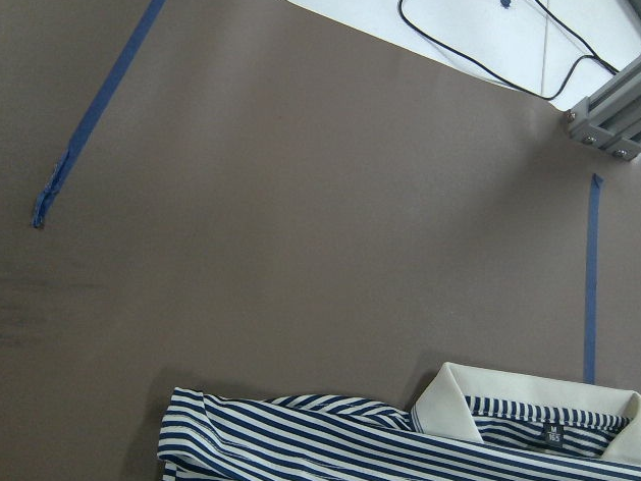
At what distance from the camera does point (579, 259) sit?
0.385 meters

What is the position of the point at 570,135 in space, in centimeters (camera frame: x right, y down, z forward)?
(22.4, -9.5, 42.5)

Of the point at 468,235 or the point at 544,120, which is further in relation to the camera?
the point at 544,120

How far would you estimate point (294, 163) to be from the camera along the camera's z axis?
35.4cm

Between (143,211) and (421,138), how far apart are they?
224 millimetres

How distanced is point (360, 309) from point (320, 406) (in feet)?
0.228

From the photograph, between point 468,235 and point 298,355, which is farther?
point 468,235

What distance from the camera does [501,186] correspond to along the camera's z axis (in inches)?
15.43

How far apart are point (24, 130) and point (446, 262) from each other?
0.307m

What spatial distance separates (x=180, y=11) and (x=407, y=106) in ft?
0.649

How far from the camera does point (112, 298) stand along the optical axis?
29.0 cm

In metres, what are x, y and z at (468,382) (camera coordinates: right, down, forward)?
(0.099, 0.095, 0.317)

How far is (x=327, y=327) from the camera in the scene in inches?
12.41

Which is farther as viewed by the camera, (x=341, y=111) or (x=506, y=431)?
(x=341, y=111)

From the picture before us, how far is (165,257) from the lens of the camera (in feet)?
1.006

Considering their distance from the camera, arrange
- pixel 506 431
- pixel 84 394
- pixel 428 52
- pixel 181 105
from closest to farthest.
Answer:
pixel 84 394 < pixel 506 431 < pixel 181 105 < pixel 428 52

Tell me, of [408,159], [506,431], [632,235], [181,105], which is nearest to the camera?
[506,431]

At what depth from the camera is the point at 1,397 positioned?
0.847ft

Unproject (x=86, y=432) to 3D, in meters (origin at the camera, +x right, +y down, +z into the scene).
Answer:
(-0.130, 0.106, 0.262)

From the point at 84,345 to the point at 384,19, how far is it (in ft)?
1.626

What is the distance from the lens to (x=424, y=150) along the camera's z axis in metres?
0.387

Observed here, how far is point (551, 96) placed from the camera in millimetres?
597
